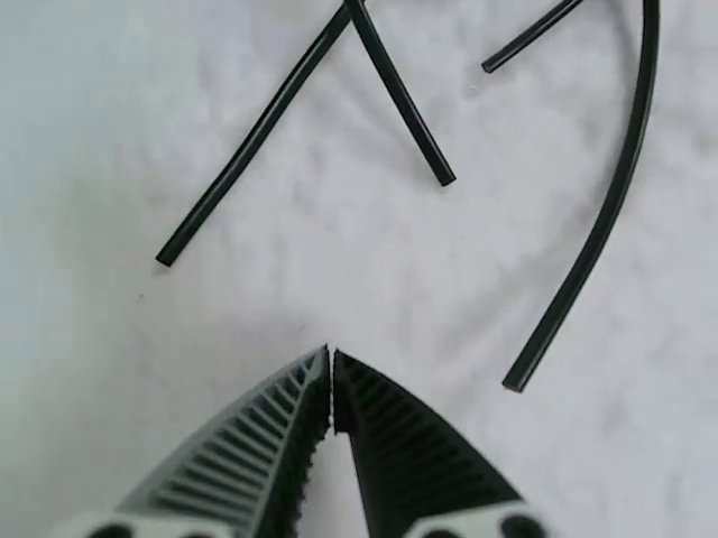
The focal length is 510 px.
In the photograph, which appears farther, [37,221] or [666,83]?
[37,221]

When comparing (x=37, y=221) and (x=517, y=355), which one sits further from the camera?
(x=37, y=221)

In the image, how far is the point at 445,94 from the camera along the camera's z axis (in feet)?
0.49

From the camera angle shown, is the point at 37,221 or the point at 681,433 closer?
the point at 681,433

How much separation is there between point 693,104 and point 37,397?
21.3 centimetres

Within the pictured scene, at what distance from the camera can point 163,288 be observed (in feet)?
0.53

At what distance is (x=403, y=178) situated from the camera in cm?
14.9

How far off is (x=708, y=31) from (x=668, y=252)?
63 millimetres

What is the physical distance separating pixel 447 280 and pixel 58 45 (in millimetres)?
166

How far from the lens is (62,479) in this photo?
158mm

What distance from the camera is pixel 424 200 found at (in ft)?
0.48

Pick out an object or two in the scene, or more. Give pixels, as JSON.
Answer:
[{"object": "long curved cord", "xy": [595, 235]}]

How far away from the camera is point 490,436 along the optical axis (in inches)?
5.22

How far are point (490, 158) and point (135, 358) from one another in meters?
0.12

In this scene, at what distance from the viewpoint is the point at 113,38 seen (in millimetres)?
181

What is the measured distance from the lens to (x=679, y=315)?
0.420 ft

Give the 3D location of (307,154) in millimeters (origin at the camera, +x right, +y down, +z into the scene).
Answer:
(-16, -37, 157)

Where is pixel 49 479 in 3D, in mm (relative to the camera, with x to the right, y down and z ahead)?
(-97, 65, 159)
